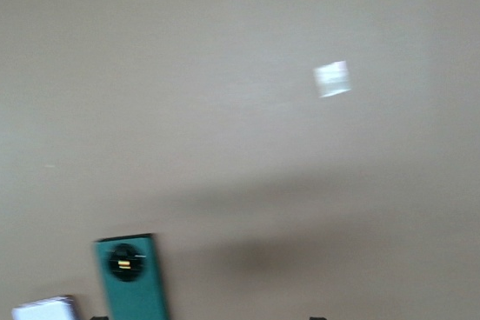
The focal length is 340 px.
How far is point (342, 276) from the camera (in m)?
0.37
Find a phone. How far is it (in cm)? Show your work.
Pixel: (128, 259)
Endpoints: (108, 304), (164, 293)
Apparent size = √((164 - 108)² + (304 - 293)²) = 57 px
Actual size ≈ 7.0 cm
Distance = focal length × actual size / apparent size = 340 × 7.0 / 57 = 41.8 cm
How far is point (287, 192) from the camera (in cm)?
36.1
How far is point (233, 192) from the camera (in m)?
0.37
